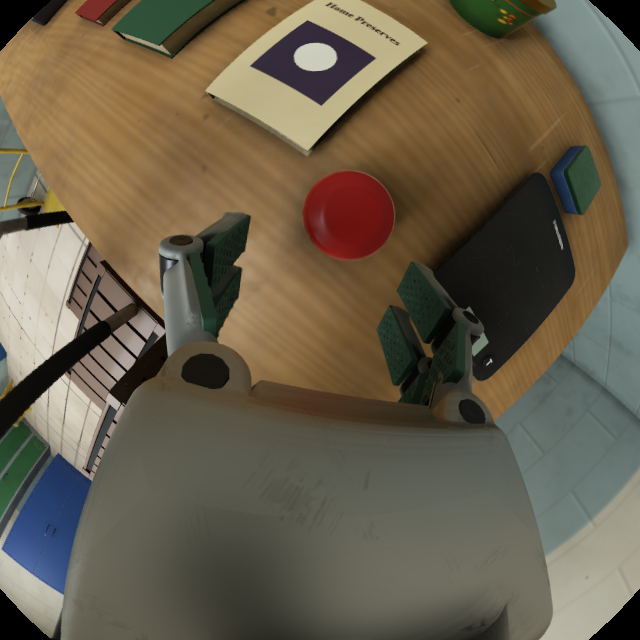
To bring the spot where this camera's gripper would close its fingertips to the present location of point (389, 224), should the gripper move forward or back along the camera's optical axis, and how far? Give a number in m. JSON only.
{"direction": "forward", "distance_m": 0.022}

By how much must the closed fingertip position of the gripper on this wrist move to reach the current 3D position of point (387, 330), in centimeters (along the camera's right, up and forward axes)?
(3.8, -2.3, 1.3)

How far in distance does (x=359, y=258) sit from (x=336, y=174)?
0.057 m

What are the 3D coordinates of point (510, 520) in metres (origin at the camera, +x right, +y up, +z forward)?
(0.033, -0.035, 0.025)

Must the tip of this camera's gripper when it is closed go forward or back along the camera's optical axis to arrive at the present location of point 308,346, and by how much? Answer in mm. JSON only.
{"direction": "forward", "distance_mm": 119}

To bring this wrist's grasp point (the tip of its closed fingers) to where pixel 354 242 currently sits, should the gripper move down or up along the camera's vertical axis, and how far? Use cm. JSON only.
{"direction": "up", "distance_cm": 3.2}

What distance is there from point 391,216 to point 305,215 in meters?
0.055

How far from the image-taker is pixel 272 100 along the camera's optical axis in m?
0.142

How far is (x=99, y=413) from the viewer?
139.2 centimetres

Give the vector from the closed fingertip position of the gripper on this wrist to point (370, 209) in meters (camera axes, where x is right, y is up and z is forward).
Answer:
(0.031, 0.052, 0.016)

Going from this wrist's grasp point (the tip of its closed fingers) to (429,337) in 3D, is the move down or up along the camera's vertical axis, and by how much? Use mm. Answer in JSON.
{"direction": "down", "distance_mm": 25}

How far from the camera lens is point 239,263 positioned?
21.2cm

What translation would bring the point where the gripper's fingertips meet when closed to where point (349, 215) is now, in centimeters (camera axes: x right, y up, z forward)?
(1.7, 4.7, 1.7)

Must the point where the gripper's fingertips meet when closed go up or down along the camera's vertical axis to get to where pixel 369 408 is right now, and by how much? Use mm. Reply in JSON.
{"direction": "down", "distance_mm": 34}

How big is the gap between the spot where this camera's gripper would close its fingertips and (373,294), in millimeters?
114

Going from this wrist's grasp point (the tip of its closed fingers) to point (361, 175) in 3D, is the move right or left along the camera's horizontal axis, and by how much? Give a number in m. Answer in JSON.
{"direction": "right", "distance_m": 0.025}

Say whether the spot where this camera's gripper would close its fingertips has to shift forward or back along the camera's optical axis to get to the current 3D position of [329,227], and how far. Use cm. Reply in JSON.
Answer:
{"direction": "forward", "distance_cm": 1.9}

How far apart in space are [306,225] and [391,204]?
0.187 feet

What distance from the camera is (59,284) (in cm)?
98.9

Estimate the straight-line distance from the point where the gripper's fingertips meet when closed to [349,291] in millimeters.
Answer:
104
